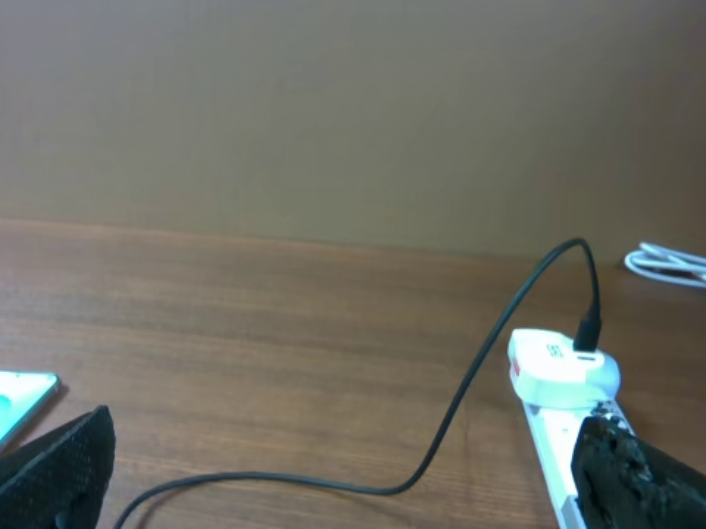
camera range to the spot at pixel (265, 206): 62.7cm.
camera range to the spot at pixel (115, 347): 41.2cm.
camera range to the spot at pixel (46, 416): 33.6cm.
